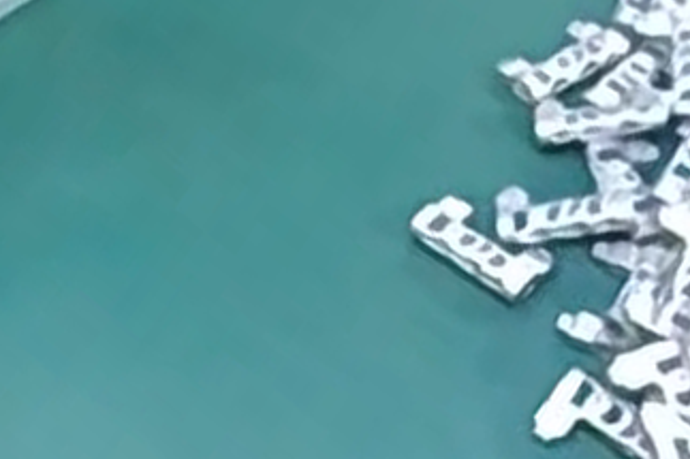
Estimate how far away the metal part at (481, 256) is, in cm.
36.0
